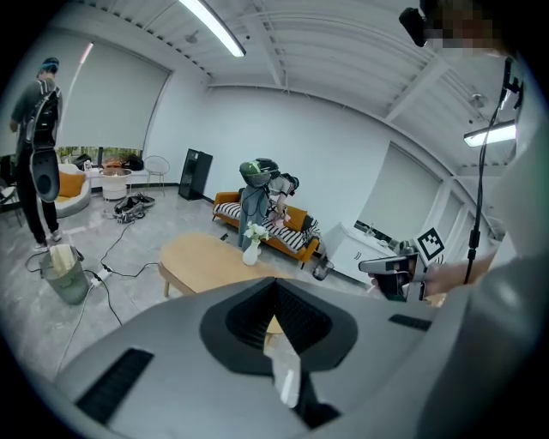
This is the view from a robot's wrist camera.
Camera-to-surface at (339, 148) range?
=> around 1.91 m
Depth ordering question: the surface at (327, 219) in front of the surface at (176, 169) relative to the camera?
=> yes
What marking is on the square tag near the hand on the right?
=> It has a black and white square code pattern, like a fiducial marker.
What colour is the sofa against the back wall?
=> Orange-yellow
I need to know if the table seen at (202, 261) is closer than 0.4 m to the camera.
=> no
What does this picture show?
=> A wide fisheye view from a gripper shows a bright room with a sofa, a low table, and several people, some of them carrying equipment.
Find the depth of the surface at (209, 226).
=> around 1.96 m
